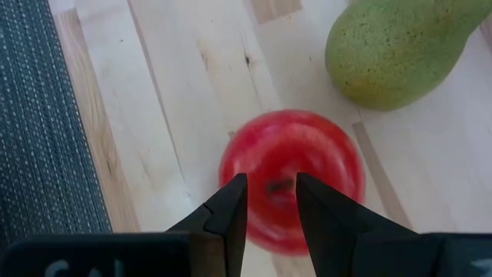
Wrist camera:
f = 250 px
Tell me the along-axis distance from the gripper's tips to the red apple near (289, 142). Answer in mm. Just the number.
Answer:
23
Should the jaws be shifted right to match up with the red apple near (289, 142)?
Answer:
yes
